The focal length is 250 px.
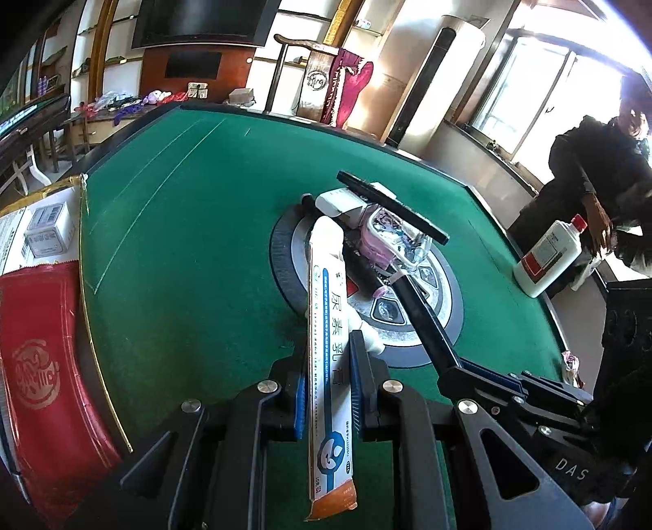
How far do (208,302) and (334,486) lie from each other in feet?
0.490

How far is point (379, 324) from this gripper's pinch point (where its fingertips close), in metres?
0.092

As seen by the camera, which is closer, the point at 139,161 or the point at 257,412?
the point at 257,412

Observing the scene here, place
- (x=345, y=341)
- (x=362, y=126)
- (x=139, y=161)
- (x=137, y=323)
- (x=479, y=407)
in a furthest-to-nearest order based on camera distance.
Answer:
(x=362, y=126), (x=139, y=161), (x=137, y=323), (x=345, y=341), (x=479, y=407)

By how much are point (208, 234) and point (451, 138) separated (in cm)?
199.1

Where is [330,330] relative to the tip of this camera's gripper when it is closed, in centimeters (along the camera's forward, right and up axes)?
(-2.9, 0.2, 1.2)

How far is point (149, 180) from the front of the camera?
23.1 cm

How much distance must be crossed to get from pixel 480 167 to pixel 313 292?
1.768 m

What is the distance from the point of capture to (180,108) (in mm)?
402

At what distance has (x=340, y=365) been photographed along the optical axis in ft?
0.331

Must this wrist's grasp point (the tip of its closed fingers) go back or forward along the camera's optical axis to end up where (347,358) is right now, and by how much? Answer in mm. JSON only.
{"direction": "back", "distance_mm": 26}

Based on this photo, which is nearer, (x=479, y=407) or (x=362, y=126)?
(x=479, y=407)

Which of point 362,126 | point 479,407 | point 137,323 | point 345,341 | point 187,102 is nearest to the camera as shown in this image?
point 479,407

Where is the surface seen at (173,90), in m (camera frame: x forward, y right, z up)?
(1.374, -1.300, 1.576)

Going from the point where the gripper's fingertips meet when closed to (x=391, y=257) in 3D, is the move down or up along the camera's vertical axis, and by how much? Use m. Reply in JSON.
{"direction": "up", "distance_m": 0.052}

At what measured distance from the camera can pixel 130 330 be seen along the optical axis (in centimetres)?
13.4

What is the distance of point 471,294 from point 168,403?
0.338 m

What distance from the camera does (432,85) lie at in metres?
1.258

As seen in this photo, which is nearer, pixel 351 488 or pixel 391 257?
pixel 351 488

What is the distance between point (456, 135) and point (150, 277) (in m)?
2.049

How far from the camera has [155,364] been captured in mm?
129

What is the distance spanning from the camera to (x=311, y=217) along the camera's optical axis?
275mm

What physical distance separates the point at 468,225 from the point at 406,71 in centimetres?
187.3

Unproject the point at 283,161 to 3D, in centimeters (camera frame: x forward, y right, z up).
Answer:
(34.8, -6.5, 17.4)

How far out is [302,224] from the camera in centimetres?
26.1

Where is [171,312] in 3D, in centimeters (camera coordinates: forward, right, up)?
(15.6, -11.3, -2.6)

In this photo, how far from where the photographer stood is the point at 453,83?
123.4cm
